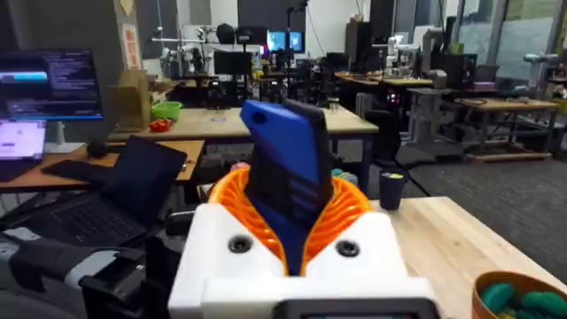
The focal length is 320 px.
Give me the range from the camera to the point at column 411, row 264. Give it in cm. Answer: 68.7 centimetres
